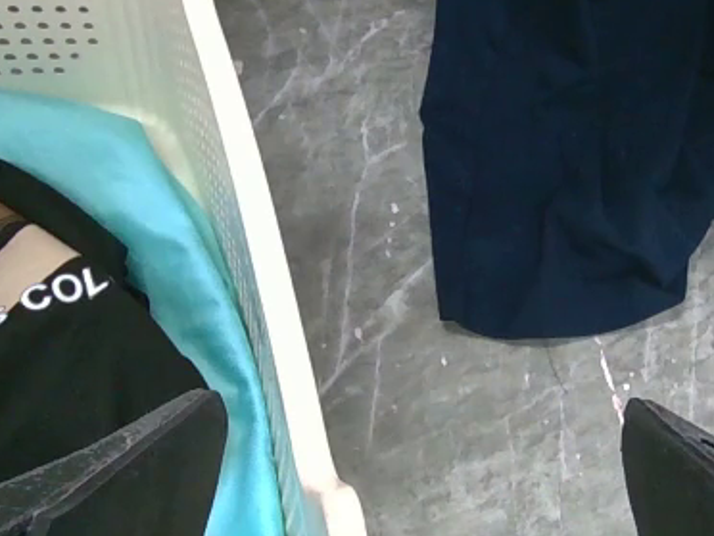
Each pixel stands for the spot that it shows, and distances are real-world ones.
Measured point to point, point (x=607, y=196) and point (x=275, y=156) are 0.195 m apart.
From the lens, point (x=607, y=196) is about 0.424 m away.
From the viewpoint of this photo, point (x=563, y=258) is 0.418 m away.
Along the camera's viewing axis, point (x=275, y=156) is 0.453 m out.
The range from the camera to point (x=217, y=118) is 0.270 m.
